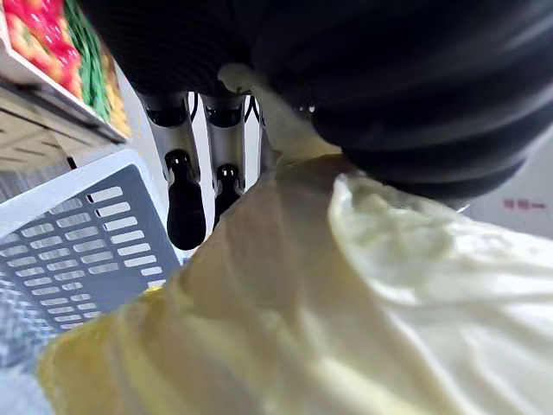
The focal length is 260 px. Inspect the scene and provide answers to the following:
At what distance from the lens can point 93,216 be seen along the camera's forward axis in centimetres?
26.3

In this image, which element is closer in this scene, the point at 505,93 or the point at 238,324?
the point at 505,93

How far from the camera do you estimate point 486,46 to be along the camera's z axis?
35mm

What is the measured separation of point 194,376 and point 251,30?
92 mm

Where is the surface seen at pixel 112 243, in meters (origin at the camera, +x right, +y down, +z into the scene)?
(-0.178, 0.029, 0.275)

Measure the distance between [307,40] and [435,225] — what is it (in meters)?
0.049

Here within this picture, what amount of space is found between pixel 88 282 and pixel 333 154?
32.8cm

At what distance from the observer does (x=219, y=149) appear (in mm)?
123

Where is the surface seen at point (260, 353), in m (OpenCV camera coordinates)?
(-0.005, 0.030, 0.058)

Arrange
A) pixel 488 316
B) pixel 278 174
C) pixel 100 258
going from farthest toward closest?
pixel 100 258, pixel 278 174, pixel 488 316

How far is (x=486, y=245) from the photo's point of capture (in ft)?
0.206

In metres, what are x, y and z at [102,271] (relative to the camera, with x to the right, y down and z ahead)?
(-0.197, 0.061, 0.286)

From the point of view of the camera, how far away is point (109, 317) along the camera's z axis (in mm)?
117

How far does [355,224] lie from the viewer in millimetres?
62

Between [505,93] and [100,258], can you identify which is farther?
[100,258]

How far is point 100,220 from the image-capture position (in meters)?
0.264

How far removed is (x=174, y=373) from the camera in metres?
0.086

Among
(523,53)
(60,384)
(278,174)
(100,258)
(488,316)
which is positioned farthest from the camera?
(100,258)

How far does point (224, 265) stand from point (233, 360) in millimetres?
27

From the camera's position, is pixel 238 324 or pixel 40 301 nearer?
pixel 238 324

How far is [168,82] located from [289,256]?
53mm

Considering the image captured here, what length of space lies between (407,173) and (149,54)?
0.062m

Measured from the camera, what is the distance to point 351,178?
0.215ft
